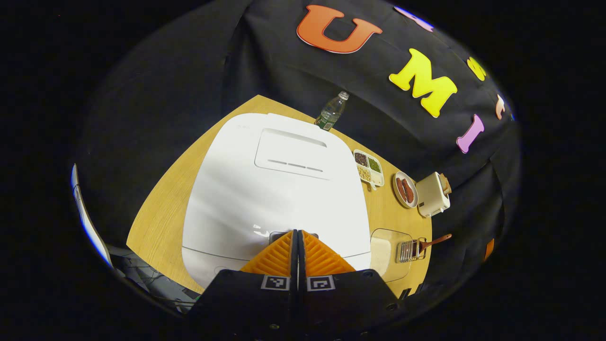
Operator: Report the depth value at the spot at pixel x=332, y=89.
[a] 37.5 centimeters
[b] 26.4 centimeters
[c] 75.6 centimeters
[d] 53.2 centimeters
Robot: [d]
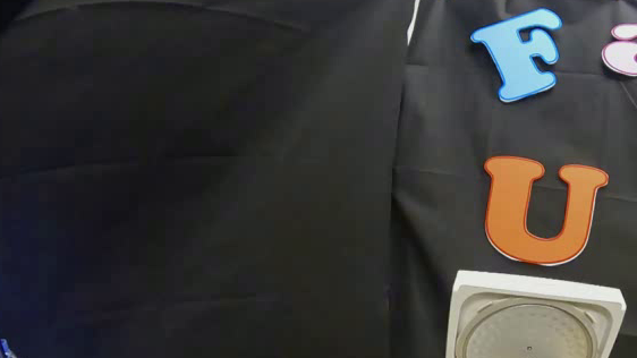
Operator: Report the depth value at the spot at pixel x=253, y=180.
[a] 75.0 centimeters
[b] 157.0 centimeters
Robot: [a]
